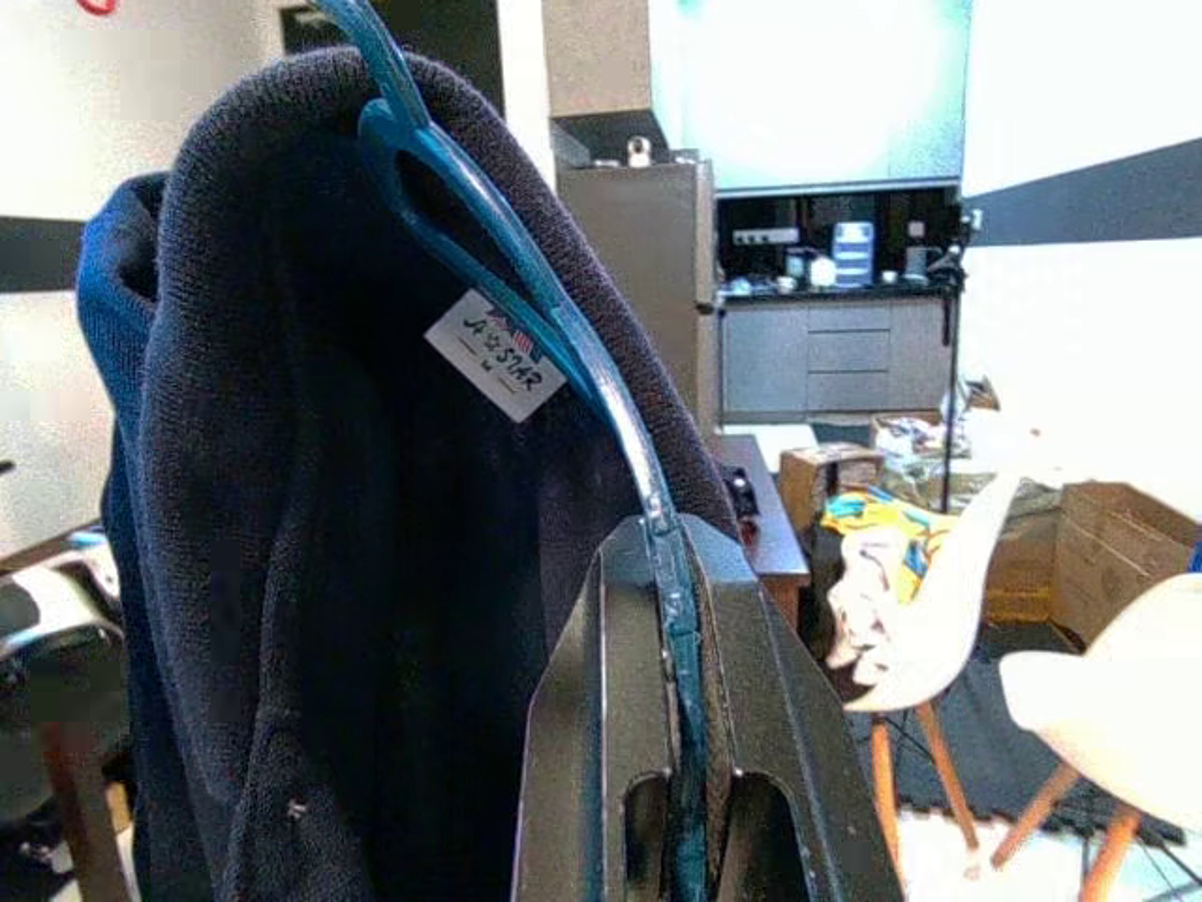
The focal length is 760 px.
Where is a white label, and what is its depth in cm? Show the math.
Location: (498, 352)
Edges: (448, 311), (544, 401)
Size in pixels = sqrt((544 - 448)^2 + (401 - 311)^2) = 132 px
Physical size: about 2.3 cm
Depth = focal length * physical size / size in pixels = 760 * 2.3 / 132 = 13.2 cm
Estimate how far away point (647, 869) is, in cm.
6.4
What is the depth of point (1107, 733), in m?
0.92
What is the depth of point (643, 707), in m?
0.07
